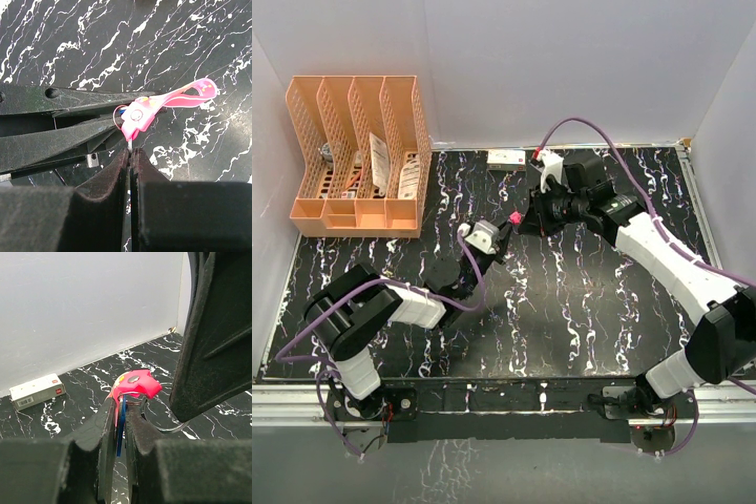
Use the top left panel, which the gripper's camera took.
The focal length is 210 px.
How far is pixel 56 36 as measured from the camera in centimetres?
48.7

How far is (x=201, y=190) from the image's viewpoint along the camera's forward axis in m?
0.032

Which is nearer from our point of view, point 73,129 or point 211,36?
point 73,129

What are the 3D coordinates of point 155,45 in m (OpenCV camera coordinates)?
(0.054, -0.147, 0.373)

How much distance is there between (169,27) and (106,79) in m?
0.153

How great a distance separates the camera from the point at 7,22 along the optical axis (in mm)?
570

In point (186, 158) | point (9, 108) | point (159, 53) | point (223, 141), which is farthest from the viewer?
point (159, 53)

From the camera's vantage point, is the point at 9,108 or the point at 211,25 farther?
the point at 211,25

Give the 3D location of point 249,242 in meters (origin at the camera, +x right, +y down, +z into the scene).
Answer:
(0.017, 0.016, 0.027)

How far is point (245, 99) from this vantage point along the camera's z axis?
30.0 centimetres

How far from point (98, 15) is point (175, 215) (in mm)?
477

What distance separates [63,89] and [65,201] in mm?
129

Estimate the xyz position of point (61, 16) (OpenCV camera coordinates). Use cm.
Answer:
(-14.6, -25.0, 48.2)

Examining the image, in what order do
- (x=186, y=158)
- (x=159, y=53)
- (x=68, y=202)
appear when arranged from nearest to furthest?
(x=68, y=202) < (x=186, y=158) < (x=159, y=53)

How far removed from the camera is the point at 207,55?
12.97 inches

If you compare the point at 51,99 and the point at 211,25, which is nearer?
the point at 51,99

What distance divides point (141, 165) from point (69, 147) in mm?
64

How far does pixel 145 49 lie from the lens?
381mm

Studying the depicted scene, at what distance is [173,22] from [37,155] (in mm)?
329

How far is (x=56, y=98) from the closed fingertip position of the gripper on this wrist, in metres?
0.065

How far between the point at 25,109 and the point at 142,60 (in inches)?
11.13

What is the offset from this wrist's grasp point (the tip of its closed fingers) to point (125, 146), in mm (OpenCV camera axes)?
(-5, 21, 243)

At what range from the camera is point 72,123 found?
0.597ft

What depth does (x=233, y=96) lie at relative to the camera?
12.17 inches

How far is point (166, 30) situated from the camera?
36.4 cm

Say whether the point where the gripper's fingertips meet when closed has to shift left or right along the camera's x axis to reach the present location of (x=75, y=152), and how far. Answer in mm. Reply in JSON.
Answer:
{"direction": "left", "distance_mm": 47}

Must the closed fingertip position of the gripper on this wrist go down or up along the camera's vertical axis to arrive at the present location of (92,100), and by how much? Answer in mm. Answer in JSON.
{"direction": "up", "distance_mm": 36}
